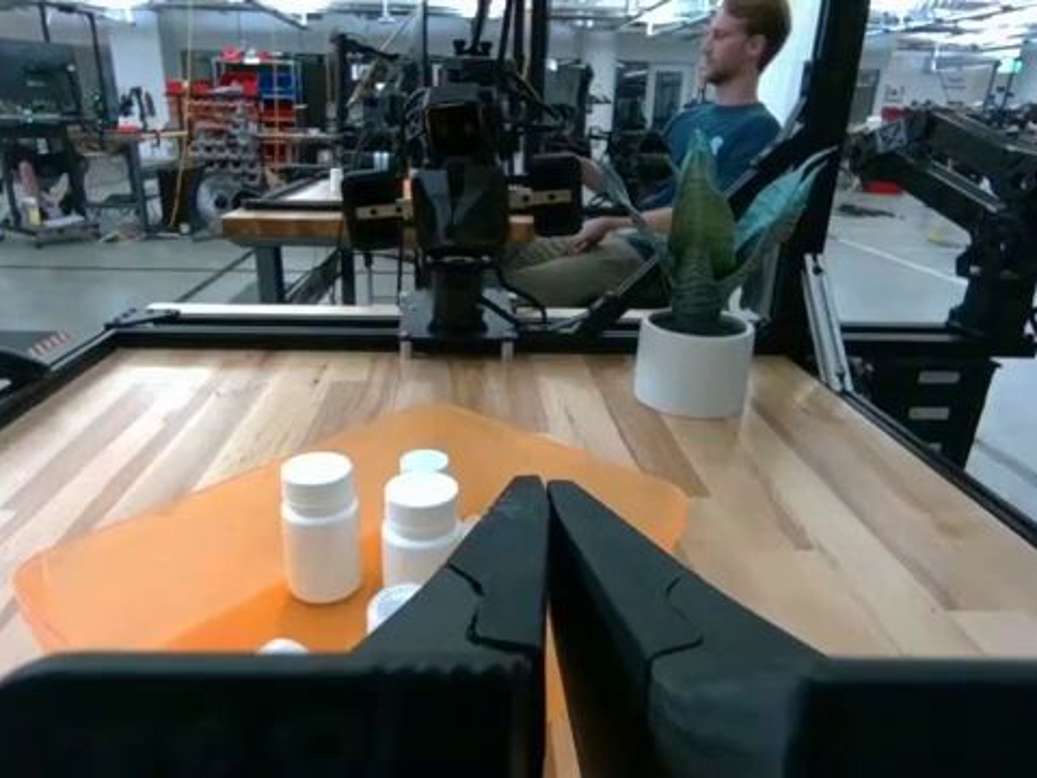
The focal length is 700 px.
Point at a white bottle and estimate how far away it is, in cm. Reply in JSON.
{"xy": [320, 537], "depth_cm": 35.8}
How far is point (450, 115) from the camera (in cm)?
53.3
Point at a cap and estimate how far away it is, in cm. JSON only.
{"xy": [316, 485], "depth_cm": 35.4}
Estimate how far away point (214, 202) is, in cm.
441.5
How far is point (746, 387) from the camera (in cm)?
62.8
